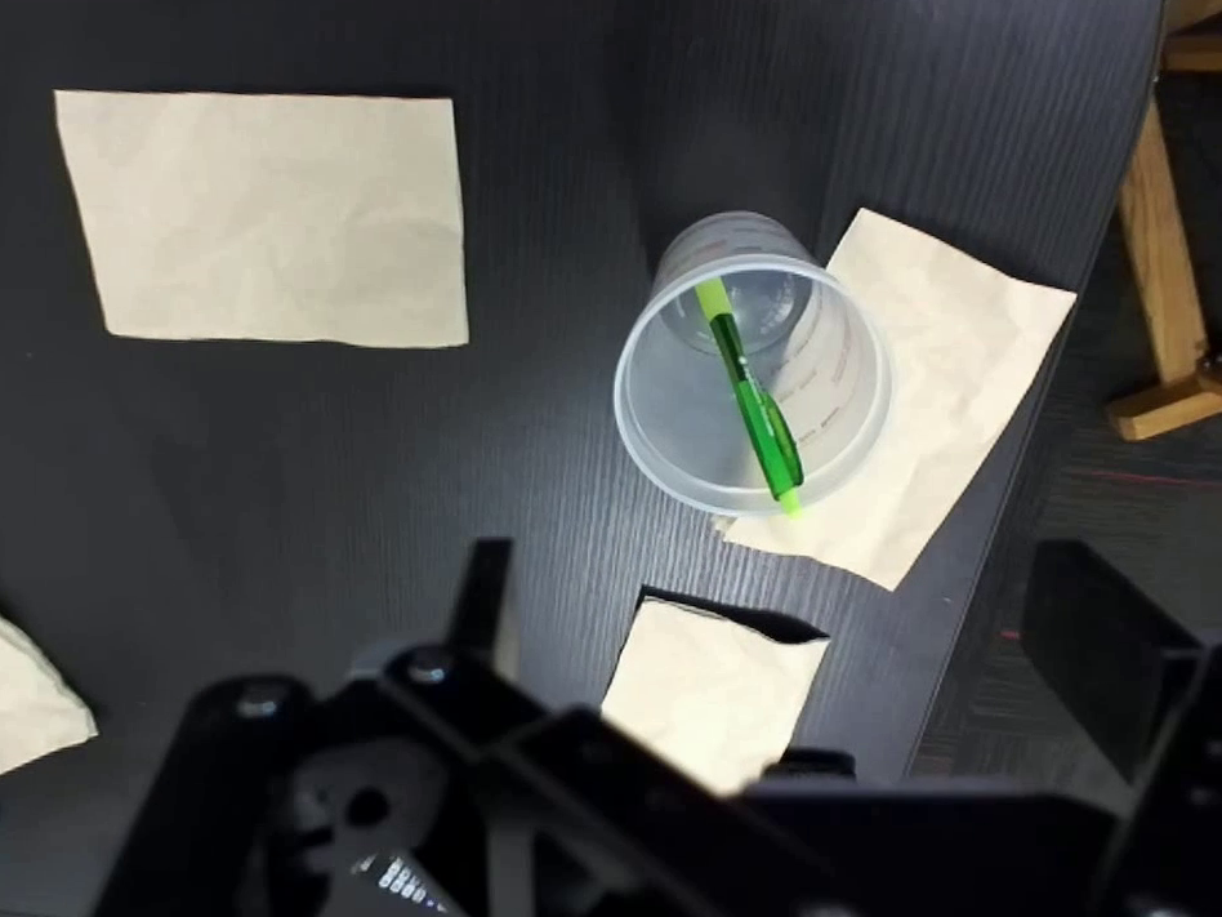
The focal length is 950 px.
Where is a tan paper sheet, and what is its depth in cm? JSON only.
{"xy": [270, 204], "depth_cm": 40.1}
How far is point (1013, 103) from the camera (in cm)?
36.6
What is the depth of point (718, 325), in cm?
36.8
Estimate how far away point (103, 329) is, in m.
0.436
